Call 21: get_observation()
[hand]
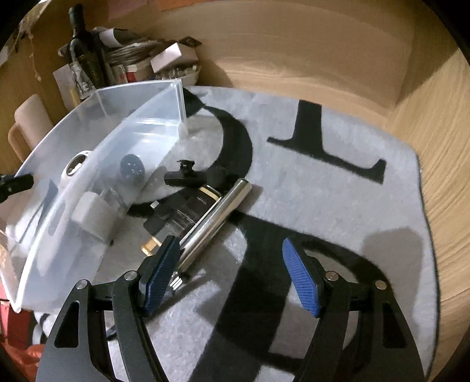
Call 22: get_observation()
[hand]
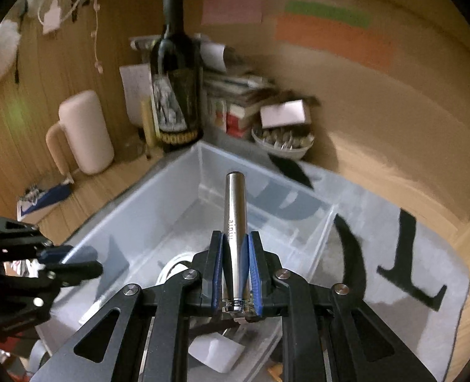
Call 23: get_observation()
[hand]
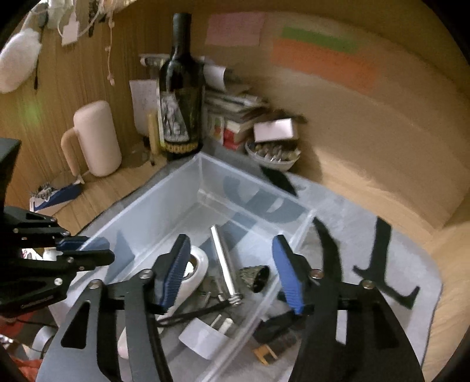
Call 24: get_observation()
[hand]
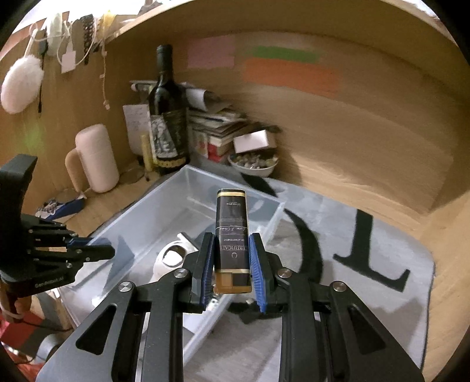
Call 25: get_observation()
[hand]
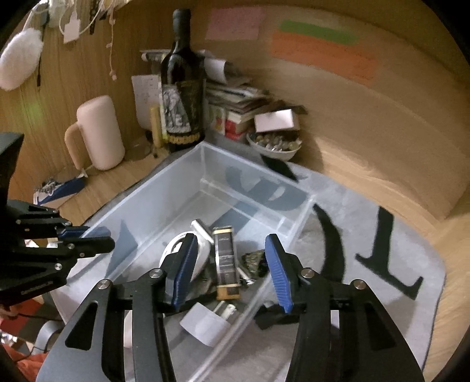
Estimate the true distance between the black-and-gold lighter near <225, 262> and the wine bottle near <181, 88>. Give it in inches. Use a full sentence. A straight line from the black-and-gold lighter near <225, 262> to the wine bottle near <181, 88> would be 9.8 inches long.
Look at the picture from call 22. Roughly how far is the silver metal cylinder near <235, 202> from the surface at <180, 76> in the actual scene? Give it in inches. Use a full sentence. Going straight from the silver metal cylinder near <235, 202> to the surface at <180, 76> covers 7.6 inches.
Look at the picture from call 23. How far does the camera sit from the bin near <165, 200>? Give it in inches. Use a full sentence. The distance from the camera to the bin near <165, 200> is 8.3 inches.
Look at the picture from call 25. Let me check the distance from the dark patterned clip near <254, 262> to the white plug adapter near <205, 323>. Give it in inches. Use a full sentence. Measured in 3D, the distance from the dark patterned clip near <254, 262> to the white plug adapter near <205, 323> is 3.2 inches.
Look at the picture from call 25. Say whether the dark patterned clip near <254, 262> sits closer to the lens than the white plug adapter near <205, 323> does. Nope
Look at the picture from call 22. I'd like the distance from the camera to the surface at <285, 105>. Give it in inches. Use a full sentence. The estimated depth of the surface at <285, 105> from the camera is 10.6 inches.
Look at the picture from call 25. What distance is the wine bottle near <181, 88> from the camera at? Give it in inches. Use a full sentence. The distance between the lens and the wine bottle near <181, 88> is 9.4 inches.
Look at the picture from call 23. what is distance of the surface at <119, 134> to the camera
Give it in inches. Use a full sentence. The surface at <119, 134> has a depth from the camera of 14.1 inches.
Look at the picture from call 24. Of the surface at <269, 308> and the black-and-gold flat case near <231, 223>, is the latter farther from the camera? Yep
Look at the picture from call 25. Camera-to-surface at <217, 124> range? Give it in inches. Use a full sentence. From where the picture was taken, the surface at <217, 124> is about 13.3 inches away.
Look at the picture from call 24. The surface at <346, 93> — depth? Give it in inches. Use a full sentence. The depth of the surface at <346, 93> is 10.1 inches.
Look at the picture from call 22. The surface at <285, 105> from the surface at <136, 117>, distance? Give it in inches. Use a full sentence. The distance separating the surface at <285, 105> and the surface at <136, 117> is roughly 12.4 inches.
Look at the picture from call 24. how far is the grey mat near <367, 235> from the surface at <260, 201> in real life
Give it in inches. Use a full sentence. A straight line from the surface at <260, 201> to the grey mat near <367, 235> would be 8.9 inches long.
